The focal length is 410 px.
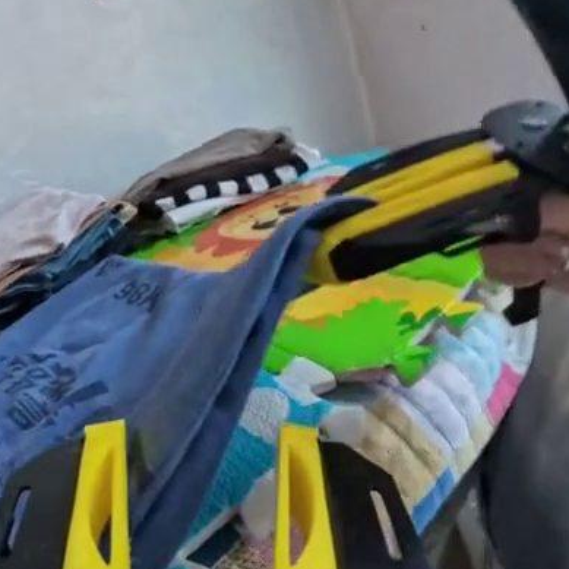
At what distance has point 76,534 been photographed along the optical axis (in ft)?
0.211

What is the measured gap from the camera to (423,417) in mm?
299

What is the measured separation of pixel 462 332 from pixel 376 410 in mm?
113

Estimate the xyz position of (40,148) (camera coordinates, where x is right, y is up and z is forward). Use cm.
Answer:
(-59.8, 39.1, 94.7)

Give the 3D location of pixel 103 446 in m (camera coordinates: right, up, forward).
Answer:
(-0.046, -0.039, 0.091)

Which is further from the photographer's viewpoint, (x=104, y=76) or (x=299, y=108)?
(x=299, y=108)

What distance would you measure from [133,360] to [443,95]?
165.1 centimetres

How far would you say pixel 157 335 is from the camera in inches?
14.65

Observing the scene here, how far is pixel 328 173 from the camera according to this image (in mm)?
930

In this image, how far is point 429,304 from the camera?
0.369m

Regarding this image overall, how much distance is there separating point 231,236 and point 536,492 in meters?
0.564

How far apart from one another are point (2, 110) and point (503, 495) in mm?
1244

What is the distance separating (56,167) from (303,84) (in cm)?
97.7

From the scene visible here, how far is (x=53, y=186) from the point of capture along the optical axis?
98.5 cm

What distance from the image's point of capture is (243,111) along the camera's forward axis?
1.386 meters

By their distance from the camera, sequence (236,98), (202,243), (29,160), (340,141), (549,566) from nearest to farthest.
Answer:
(549,566), (202,243), (29,160), (236,98), (340,141)

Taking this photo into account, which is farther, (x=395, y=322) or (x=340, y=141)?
(x=340, y=141)

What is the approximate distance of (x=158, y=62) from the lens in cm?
114.9

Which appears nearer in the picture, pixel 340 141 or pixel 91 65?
pixel 91 65

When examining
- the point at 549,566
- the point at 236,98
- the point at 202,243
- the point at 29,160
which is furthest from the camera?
the point at 236,98

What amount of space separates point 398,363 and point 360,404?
0.047 metres

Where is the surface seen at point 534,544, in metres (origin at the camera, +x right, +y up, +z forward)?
(0.275, -0.239, 0.331)

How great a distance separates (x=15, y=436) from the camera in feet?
0.991
